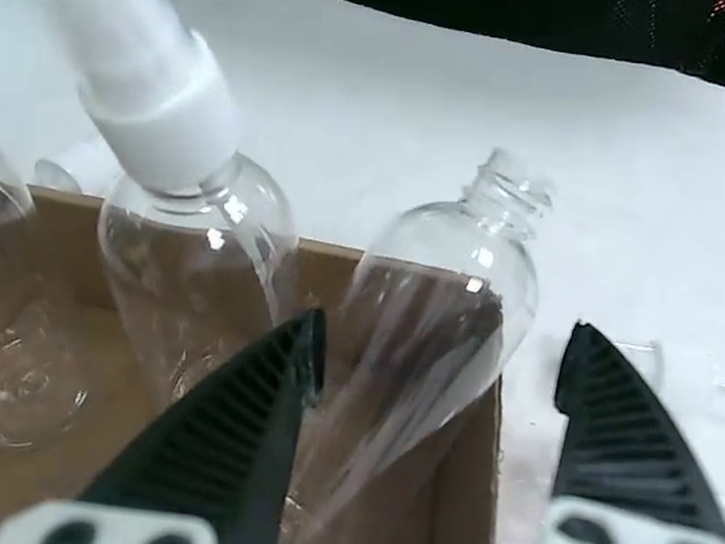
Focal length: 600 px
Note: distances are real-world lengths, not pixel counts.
(1) What is the distance between point column 595, row 96 and point column 381, row 504, measured point to point?
Solution: 27.5 centimetres
(2) Find the distance between point column 144, row 446 and point column 265, row 383.
Solution: 2.5 centimetres
(3) From where this photo was taken, how far away is point column 530, row 255?
Solution: 26.1 centimetres
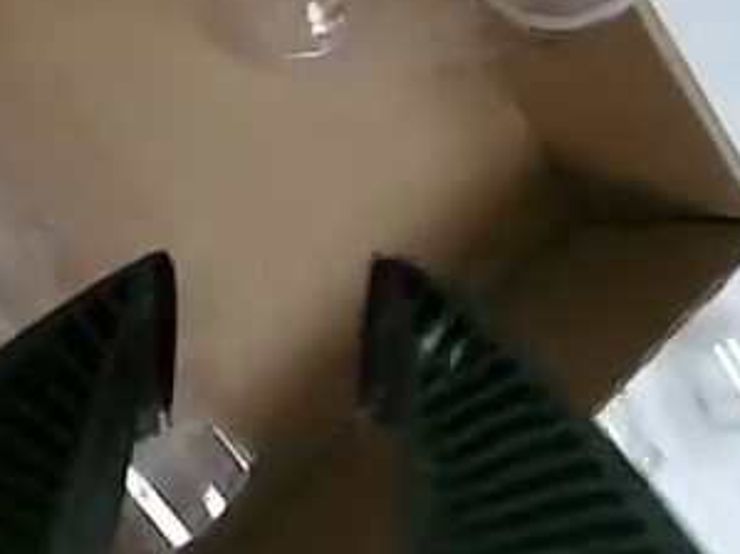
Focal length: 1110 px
(4) What is the distance between point column 25, row 394 and point column 256, row 481, measured point to point?
Solution: 13.3 centimetres
(5) Find the distance between the cardboard box located at column 278, row 169 and point column 644, row 384.
Solution: 10.9 centimetres
(6) From where this photo was taken, how far away is the cardboard box located at column 278, row 169?
Solution: 24.0 centimetres
